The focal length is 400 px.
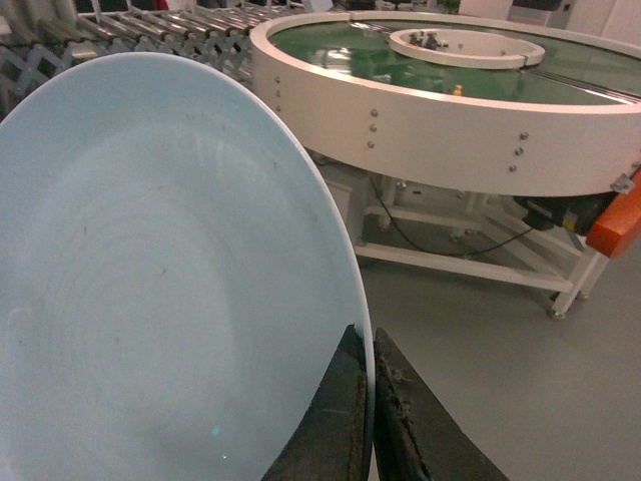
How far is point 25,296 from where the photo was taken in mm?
150

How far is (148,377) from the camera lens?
0.135 m

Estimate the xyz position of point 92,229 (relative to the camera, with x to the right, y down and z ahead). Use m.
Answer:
(-0.086, -0.008, 0.147)

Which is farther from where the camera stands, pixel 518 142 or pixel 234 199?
pixel 518 142

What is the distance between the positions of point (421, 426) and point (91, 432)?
0.124 m

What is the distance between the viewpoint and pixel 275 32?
5.618ft

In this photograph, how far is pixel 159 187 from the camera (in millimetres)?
139

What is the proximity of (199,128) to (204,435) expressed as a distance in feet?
0.314

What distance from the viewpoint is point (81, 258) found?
14.7cm

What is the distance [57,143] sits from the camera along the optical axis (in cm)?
14.4

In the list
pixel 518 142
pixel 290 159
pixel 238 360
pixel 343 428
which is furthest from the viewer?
pixel 518 142

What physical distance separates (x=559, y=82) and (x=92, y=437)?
62.80 inches

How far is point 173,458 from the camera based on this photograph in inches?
4.95

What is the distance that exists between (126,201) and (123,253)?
18mm

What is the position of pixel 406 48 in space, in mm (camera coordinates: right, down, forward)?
(298, -771, 1522)

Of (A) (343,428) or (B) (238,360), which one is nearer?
(A) (343,428)

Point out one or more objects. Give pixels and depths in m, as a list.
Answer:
- pale sky-blue glossy plastic tray (171, 291): 0.135 m

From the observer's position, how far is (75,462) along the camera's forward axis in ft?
0.445
